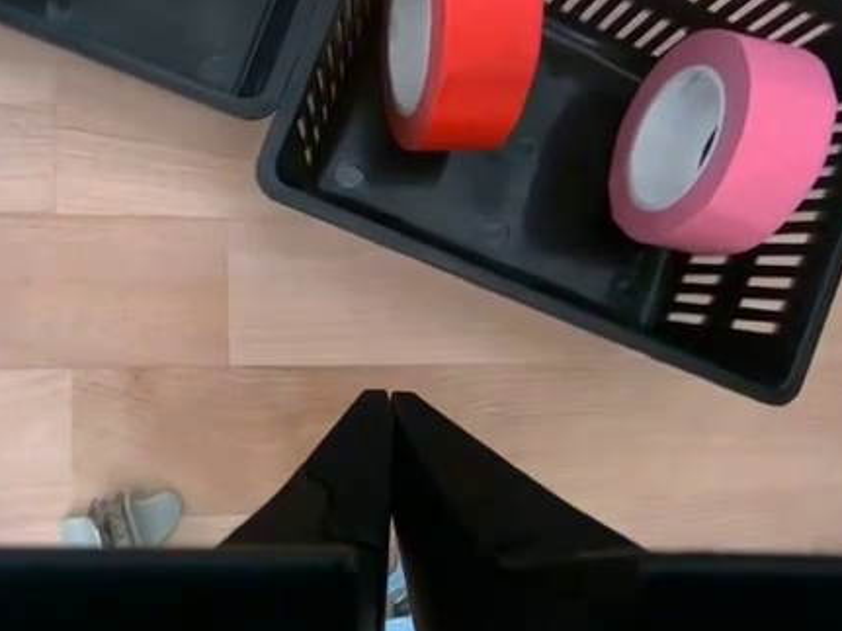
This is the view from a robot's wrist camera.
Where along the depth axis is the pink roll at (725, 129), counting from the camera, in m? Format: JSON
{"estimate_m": 0.165}
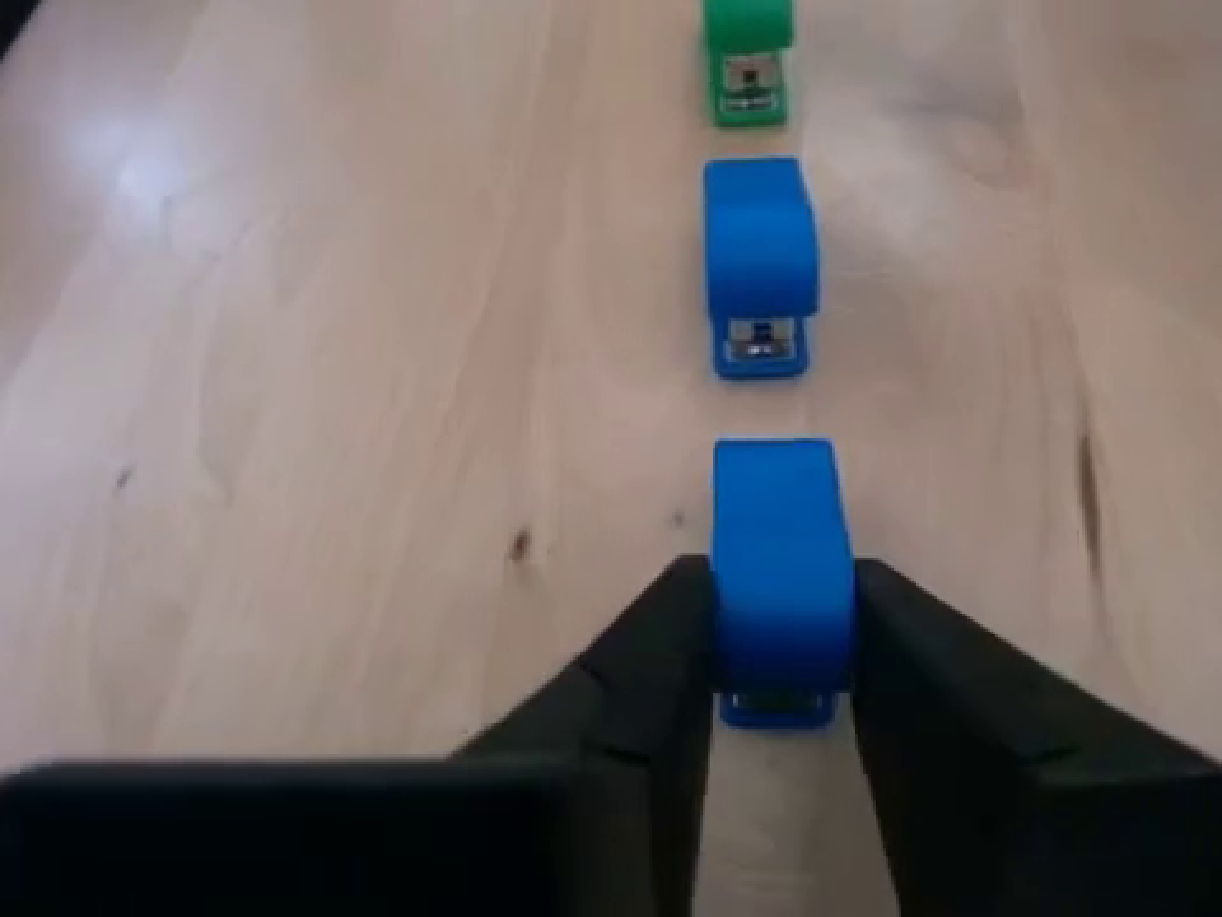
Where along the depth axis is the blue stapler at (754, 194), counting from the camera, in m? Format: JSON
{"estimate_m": 0.132}
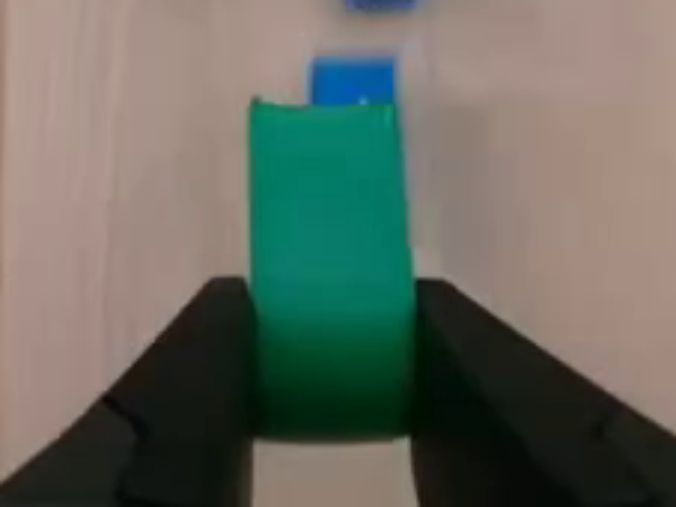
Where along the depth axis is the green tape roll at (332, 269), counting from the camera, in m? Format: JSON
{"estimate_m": 0.098}
